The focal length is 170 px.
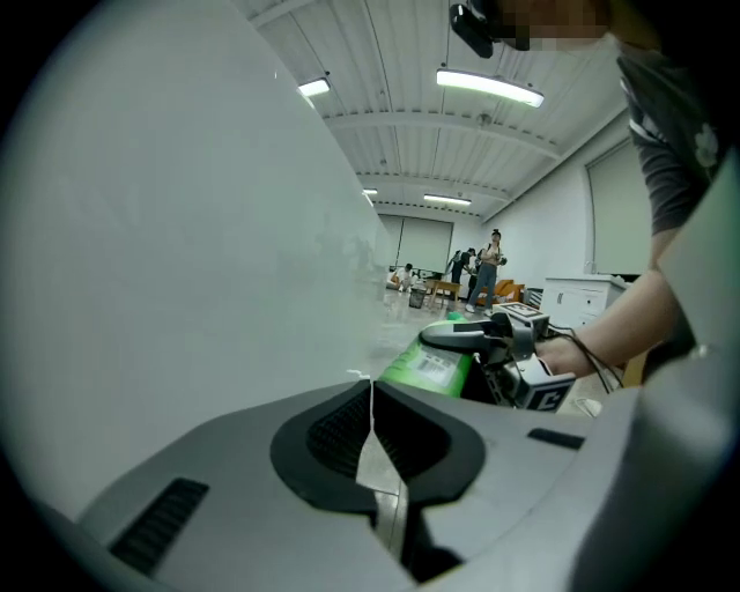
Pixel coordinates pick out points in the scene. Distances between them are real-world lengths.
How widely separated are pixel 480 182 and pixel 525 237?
1.666 m

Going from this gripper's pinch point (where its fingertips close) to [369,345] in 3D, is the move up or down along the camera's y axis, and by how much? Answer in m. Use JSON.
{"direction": "down", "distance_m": 0.172}

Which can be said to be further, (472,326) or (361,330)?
(361,330)

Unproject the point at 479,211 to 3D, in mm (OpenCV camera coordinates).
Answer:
(3481, -2676, 4653)

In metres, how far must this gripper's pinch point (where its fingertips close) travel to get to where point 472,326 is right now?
0.164

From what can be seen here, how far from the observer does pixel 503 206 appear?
360.3 cm

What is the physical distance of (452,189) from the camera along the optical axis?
3.630 metres

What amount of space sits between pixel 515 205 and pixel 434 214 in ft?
7.668

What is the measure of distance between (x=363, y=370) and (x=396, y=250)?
5.004 meters

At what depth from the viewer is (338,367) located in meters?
0.398

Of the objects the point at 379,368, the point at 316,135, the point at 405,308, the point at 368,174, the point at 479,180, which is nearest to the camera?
the point at 316,135

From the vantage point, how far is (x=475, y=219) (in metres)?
4.733

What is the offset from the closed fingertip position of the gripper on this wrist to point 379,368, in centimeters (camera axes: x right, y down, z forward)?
(4.4, 27.8, 65.5)

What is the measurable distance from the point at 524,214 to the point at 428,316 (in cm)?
350.7

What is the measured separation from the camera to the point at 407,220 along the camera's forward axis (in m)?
5.141

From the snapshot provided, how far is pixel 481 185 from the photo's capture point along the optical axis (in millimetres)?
3418

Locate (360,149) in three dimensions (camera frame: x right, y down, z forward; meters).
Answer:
(-0.174, -3.080, 3.049)

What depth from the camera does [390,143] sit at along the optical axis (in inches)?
107.83

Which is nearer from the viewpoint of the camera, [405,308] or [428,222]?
[405,308]

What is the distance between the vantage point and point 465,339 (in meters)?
0.201

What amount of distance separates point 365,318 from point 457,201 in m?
4.626

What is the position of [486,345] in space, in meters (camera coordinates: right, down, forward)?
(0.155, 0.065, 0.201)

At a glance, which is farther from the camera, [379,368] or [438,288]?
[438,288]

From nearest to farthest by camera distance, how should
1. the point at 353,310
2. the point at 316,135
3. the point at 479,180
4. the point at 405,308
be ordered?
the point at 316,135 → the point at 353,310 → the point at 405,308 → the point at 479,180

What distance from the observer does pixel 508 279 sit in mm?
3458

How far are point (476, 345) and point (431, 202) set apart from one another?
5714 mm

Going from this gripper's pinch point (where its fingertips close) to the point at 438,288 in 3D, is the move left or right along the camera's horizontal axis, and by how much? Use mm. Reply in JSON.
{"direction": "right", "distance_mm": 1084}
